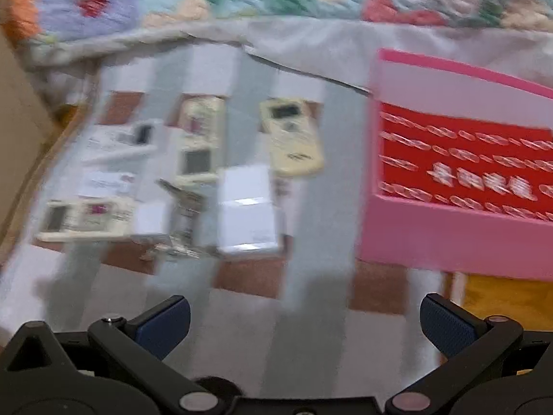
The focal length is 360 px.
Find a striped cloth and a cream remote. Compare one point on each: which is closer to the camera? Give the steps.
Striped cloth: pixel (318, 323), depth ~ 32.1 cm
Cream remote: pixel (296, 155), depth ~ 40.3 cm
Compare the depths: 32.1 < 40.3
Closer: striped cloth
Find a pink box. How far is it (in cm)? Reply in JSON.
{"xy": [411, 233], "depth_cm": 29.0}
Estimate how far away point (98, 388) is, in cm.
5.4
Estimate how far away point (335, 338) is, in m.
0.314
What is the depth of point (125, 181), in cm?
40.5
